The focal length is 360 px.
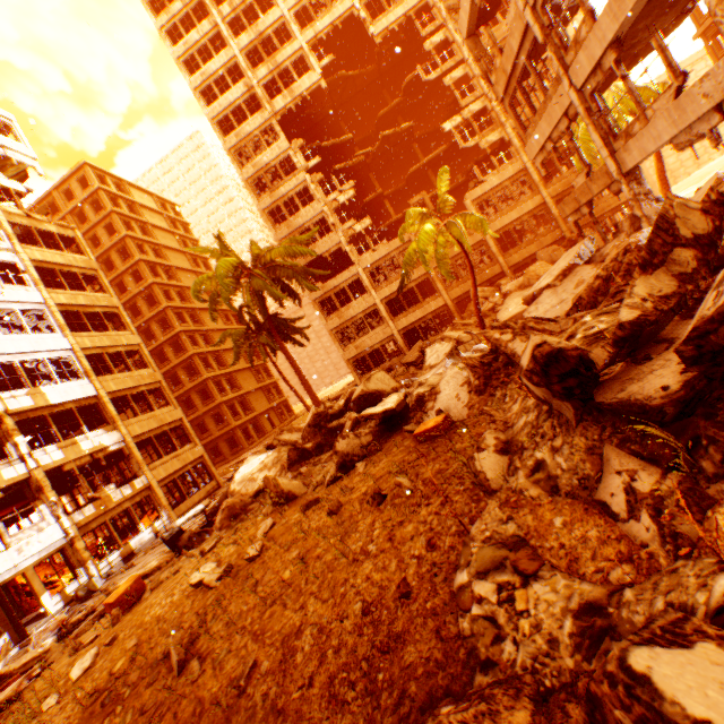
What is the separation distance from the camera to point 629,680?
4.97ft

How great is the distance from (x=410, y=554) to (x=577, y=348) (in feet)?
8.65

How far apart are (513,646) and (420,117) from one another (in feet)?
147

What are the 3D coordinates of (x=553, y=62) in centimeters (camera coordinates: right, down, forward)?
(622, -970, 1173)

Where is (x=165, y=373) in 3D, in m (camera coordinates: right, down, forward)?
(-22.33, 1.35, 41.19)

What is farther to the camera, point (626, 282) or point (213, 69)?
point (213, 69)

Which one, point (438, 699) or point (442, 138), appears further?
point (442, 138)

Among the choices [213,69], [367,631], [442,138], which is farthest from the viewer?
[442,138]

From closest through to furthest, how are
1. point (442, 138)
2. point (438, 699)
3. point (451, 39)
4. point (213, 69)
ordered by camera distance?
point (438, 699), point (451, 39), point (213, 69), point (442, 138)

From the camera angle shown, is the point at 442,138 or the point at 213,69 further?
the point at 442,138

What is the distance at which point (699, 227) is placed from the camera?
3.72 metres

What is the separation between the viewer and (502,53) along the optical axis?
1465cm

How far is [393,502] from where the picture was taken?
4711 mm

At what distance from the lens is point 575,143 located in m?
13.3

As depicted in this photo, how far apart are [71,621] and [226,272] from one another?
14.8 metres

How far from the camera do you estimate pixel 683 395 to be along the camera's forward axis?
8.15 feet

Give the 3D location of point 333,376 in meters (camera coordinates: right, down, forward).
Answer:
(-6.29, 3.08, 78.94)

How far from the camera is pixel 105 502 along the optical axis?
711 inches

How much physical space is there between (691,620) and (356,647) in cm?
273

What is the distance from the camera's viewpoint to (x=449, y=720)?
2.31 metres

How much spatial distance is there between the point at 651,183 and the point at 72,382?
286 ft

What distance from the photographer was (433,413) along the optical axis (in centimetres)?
664

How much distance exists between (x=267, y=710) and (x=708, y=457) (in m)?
4.33
